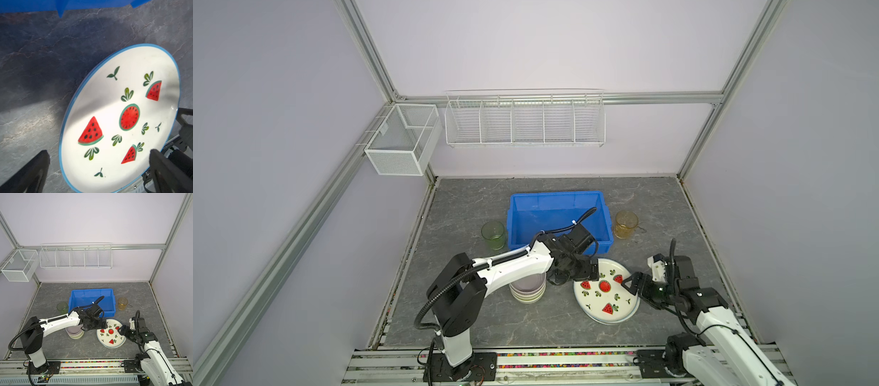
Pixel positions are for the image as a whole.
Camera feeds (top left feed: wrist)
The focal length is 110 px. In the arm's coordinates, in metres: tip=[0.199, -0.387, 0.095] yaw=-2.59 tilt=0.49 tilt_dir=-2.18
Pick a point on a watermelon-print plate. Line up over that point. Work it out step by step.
Watermelon-print plate: at (116, 109)
Where the gripper would land: (79, 130)
Gap right in the picture ≈ 0.059 m
Gap up in the picture ≈ 0.013 m
Picture right, in the arm's axes = (cos(yaw), sin(yaw)) = (cos(-2.59), sin(-2.59)) = (-0.852, -0.524)
Picture up, in the arm's axes = (-sin(yaw), cos(yaw)) = (0.524, -0.852)
Move = gap right × picture right + gap up × picture up = 0.059 × (-0.852, -0.524) + 0.013 × (0.524, -0.852) = (-0.043, -0.042) m
Target = tip + move = (0.199, -0.387) + (-0.043, -0.042) = (0.156, -0.429) m
Length of the move = √((-0.043)² + (-0.042)²) = 0.060 m
Lined up already (within 0.02 m)? 0.060 ≥ 0.02, so no
